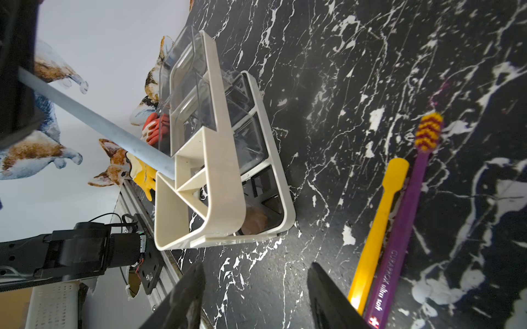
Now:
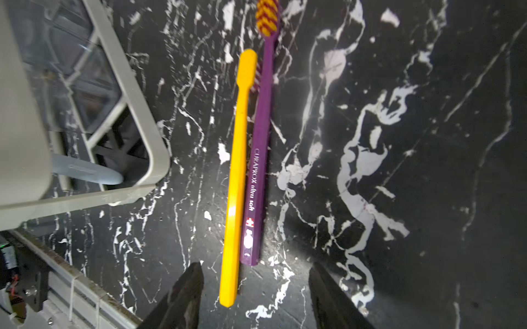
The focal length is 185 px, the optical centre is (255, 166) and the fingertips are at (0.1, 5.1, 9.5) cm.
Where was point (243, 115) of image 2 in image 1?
[385, 216]
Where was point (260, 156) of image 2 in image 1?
[397, 258]
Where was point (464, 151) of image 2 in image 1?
out of view
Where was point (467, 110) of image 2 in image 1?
out of view
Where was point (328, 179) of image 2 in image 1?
[490, 318]
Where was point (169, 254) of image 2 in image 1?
[270, 304]
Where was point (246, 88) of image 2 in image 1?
[393, 192]
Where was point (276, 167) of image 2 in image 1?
[413, 274]
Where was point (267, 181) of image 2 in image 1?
[398, 284]
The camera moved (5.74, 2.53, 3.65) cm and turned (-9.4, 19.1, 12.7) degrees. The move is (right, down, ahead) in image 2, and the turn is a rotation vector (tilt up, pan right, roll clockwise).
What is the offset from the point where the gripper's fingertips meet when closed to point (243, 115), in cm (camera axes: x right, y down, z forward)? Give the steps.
Same point in image 1: (385, 216)
Lens distortion: small
Without the rotation = (385, 216) rotated by (9.4, -19.1, -12.7) degrees = (310, 161)
Parallax in x = 310 − 243 = 67 px
Pixels from centre = 310 − 255 = 55 px
Depth = (focal length × move right − pixels from centre × move ahead) / parallax = (185 × 5.74 − 55 × 3.65) / 67 = (1061.9 − 200.75) / 67 = 861.15 / 67 = 12.9 cm
Right of the camera ≈ -0.8 cm
Down from the camera ≈ -3.3 cm
Offset = (right, down, depth) − fingertips = (-0.8, -3.3, 12.9) − (0.1, 5.1, 9.5) = (-0.9, -8.4, 3.4) cm
Between the fingers? no
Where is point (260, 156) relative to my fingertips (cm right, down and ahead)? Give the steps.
Same point in image 1: (397, 258)
Lens distortion: small
Without the rotation = (397, 258) rotated by (9.4, -19.1, -12.7) degrees = (322, 191)
Parallax in x = 322 − 260 = 62 px
Pixels from centre = 322 − 255 = 67 px
Depth = (focal length × move right − pixels from centre × move ahead) / parallax = (185 × 5.74 − 67 × 3.65) / 62 = (1061.9 − 244.55) / 62 = 817.35 / 62 = 13.2 cm
Right of the camera = (x − centre x) × depth / focal length = (260 − 255) × 13.2 / 185 = 0.4 cm
Down from the camera = (y − centre y) × depth / focal length = (156 − 166) × 13.2 / 185 = -0.7 cm
Offset = (right, down, depth) − fingertips = (0.4, -0.7, 13.2) − (0.1, 5.1, 9.5) = (0.3, -5.8, 3.7) cm
Between the fingers? no
